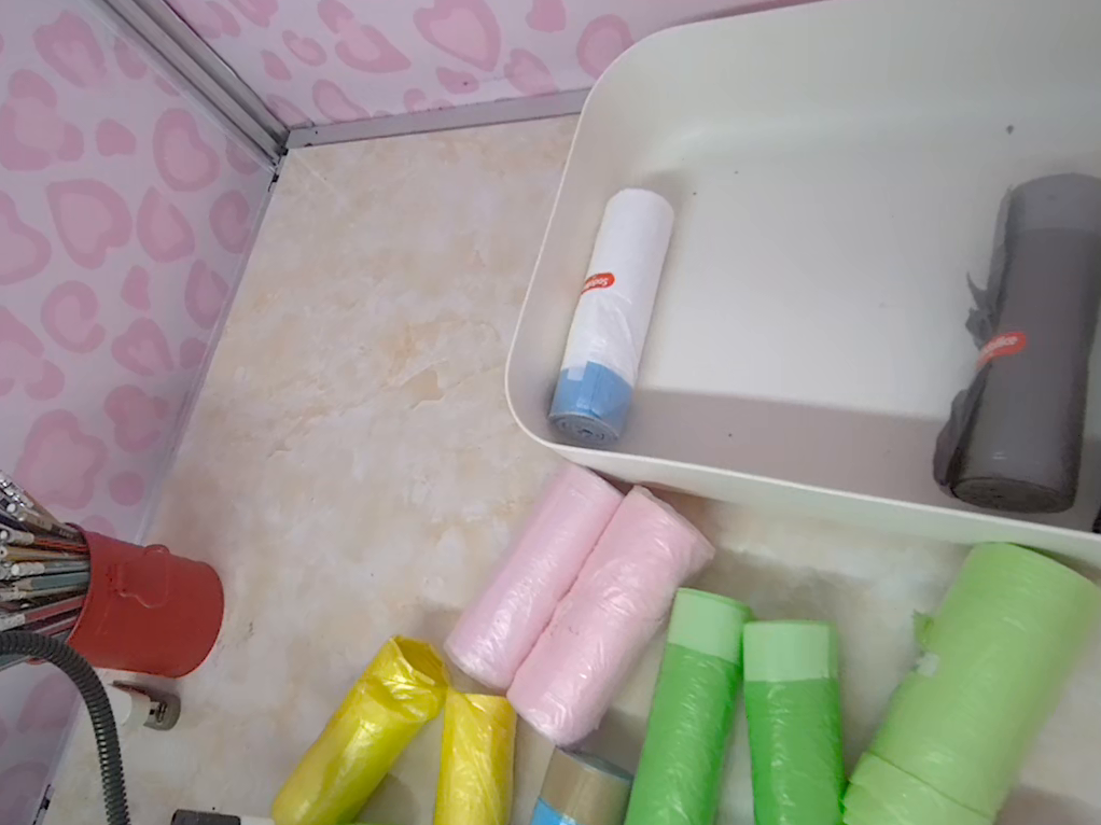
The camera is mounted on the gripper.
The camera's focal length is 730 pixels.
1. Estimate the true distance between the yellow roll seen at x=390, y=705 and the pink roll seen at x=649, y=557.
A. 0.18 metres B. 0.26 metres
A
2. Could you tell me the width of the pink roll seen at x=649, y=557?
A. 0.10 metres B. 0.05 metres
B
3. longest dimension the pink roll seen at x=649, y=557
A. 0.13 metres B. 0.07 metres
A
